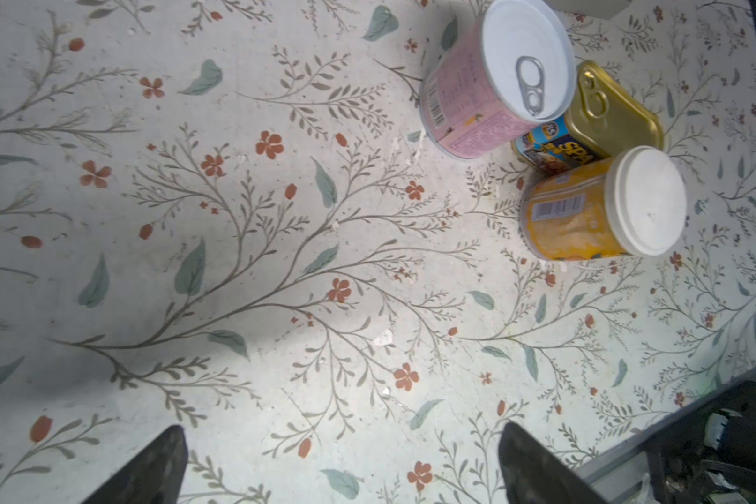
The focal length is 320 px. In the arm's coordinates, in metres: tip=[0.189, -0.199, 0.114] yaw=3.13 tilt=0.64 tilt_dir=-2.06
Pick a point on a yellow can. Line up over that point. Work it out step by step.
Yellow can: pixel (604, 209)
Spot straight below the gripper: (281, 368)
Offset right in the picture ≈ 0.189 m
Offset up in the picture ≈ 0.090 m
Picture right, in the arm's axes = (cos(yaw), sin(yaw)) = (cos(3.13), sin(3.13)) = (-1.000, 0.012)
Picture up, in the arm's axes = (-sin(yaw), cos(yaw)) = (-0.012, -1.000)
Move = offset right × picture right + offset up × picture up = 0.189 × (-1.000, 0.012) + 0.090 × (-0.012, -1.000) = (-0.190, -0.088) m
Target = tip + move = (0.189, -0.199) + (-0.190, -0.088) = (-0.001, -0.287) m
Length of the move = √((-0.190)² + (-0.088)²) = 0.209 m
Lined up already (within 0.02 m)? 0.209 ≥ 0.02, so no
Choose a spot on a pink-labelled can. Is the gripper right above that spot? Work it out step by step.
Pink-labelled can: pixel (501, 84)
Spot straight below the gripper: (281, 368)
Offset right in the picture ≈ 0.112 m
Offset up in the picture ≈ 0.152 m
Picture right, in the arm's axes = (cos(yaw), sin(yaw)) = (cos(3.13), sin(3.13)) = (-1.000, 0.012)
Picture up, in the arm's axes = (-sin(yaw), cos(yaw)) = (-0.012, -1.000)
Move = offset right × picture right + offset up × picture up = 0.112 × (-1.000, 0.012) + 0.152 × (-0.012, -1.000) = (-0.114, -0.151) m
Target = tip + move = (0.189, -0.199) + (-0.114, -0.151) = (0.075, -0.350) m
Length of the move = √((-0.114)² + (-0.151)²) = 0.189 m
Lined up (within 0.02 m)? 0.189 ≥ 0.02, so no
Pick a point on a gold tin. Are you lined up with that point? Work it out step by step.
Gold tin: pixel (604, 124)
Spot straight below the gripper: (281, 368)
Offset right in the picture ≈ 0.221 m
Offset up in the picture ≈ 0.156 m
Picture right, in the arm's axes = (cos(yaw), sin(yaw)) = (cos(3.13), sin(3.13)) = (-1.000, 0.012)
Picture up, in the arm's axes = (-sin(yaw), cos(yaw)) = (-0.012, -1.000)
Move = offset right × picture right + offset up × picture up = 0.221 × (-1.000, 0.012) + 0.156 × (-0.012, -1.000) = (-0.223, -0.153) m
Target = tip + move = (0.189, -0.199) + (-0.223, -0.153) = (-0.034, -0.352) m
Length of the move = √((-0.223)² + (-0.153)²) = 0.270 m
Lined up (within 0.02 m)? 0.270 ≥ 0.02, so no
